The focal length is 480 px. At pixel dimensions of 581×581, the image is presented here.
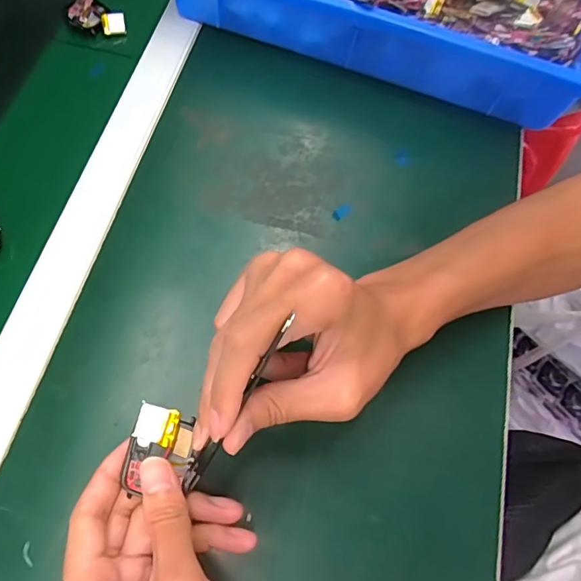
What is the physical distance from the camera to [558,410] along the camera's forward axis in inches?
30.61

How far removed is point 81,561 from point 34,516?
0.255 feet

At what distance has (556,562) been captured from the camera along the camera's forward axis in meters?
0.416

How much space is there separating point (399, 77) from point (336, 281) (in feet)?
0.927

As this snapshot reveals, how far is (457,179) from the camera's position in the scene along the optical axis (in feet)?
1.364

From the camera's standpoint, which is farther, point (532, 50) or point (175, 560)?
point (532, 50)

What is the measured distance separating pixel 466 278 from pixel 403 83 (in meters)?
0.221

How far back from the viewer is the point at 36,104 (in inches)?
17.37

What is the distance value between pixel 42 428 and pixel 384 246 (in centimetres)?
27.5

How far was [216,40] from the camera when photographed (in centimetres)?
44.4

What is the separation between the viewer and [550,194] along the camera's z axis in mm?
355

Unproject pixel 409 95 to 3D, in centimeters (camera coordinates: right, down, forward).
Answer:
(9.7, -17.0, 44.2)

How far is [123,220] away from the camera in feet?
1.151

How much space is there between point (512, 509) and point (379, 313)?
0.251 metres

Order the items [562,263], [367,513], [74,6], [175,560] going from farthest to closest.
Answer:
1. [74,6]
2. [562,263]
3. [367,513]
4. [175,560]

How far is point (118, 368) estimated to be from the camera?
0.306 meters

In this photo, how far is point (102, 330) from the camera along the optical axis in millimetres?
312

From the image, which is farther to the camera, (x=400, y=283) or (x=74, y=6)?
(x=74, y=6)

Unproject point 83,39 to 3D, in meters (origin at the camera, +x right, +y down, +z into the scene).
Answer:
(-0.202, -0.244, 0.432)

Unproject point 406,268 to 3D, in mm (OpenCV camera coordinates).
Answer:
(69, -14, 320)

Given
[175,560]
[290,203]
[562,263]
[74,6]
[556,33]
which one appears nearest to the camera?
[175,560]

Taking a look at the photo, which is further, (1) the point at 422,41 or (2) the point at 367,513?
(1) the point at 422,41

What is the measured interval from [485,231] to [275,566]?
0.808 ft
